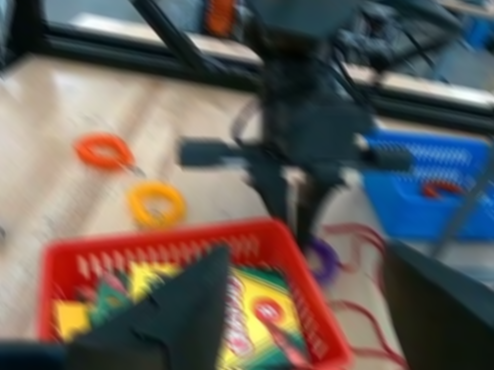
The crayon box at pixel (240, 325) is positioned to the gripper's left.
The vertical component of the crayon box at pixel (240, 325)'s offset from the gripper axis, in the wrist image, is 95mm down.
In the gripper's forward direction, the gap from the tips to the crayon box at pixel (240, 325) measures 89mm.
